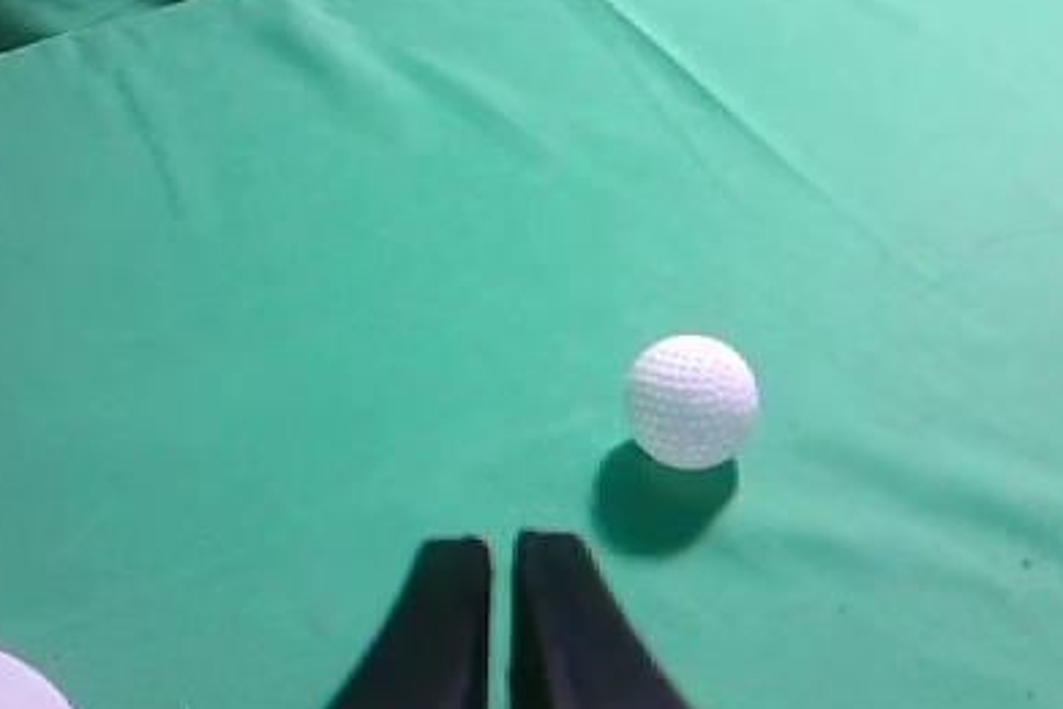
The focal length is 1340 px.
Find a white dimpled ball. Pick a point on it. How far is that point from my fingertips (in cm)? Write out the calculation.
Where the fingertips would meet: pixel (508, 636), depth ≈ 12.0 cm
White dimpled ball: pixel (690, 383), depth ≈ 38.9 cm
Forward = object depth − fingertip depth = 38.9 − 12.0 = 26.9 cm
Right of the fingertips ≈ 5.8 cm
Down from the fingertips ≈ -0.3 cm
Total distance = √(forward² + right² + down²) = √(26.9² + 5.8² + (-0.3)²) = 27.5 cm
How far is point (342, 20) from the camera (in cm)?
66.3
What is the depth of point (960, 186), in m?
0.51
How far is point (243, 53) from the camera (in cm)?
64.7
